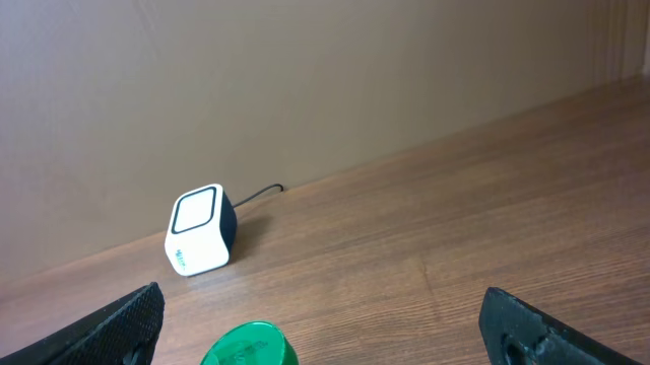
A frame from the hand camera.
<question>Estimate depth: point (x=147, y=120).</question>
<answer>23.1 inches</answer>
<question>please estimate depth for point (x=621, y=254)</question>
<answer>11.0 inches</answer>
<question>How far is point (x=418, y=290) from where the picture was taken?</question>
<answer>12.6 inches</answer>
